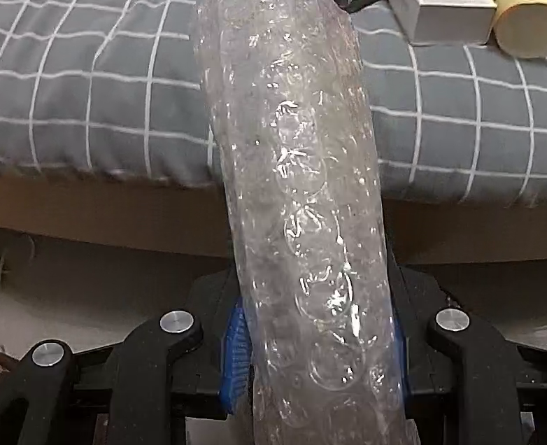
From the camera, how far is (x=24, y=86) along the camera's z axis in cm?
27.8

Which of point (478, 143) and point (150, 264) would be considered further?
point (150, 264)

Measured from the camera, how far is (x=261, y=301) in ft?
0.278

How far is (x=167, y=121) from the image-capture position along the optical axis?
28.5 cm

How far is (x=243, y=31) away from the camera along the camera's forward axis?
0.095m

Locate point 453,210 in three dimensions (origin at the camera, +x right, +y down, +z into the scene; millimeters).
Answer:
(166, -7, 376)

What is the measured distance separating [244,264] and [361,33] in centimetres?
27.5

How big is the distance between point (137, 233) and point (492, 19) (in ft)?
1.343

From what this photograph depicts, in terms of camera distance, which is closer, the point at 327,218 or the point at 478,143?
the point at 327,218

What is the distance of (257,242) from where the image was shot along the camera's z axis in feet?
0.282

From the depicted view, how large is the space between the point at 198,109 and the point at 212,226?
6.43 inches

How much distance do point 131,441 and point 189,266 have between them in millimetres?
717

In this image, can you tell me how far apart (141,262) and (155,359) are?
2.360 feet

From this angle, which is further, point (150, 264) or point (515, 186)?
point (150, 264)

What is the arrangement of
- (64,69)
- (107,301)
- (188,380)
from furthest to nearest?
(107,301) → (64,69) → (188,380)

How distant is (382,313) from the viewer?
0.262 feet

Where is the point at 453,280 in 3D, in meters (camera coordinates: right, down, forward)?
(0.335, 0.120, 0.763)

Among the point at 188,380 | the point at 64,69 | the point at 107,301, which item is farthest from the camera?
the point at 107,301

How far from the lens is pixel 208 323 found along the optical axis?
0.085 meters

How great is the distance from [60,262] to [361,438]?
31.16 inches

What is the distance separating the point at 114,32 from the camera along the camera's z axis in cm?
28.9

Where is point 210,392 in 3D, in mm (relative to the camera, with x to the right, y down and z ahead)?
(-11, 30, 70)

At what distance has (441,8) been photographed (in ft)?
0.890
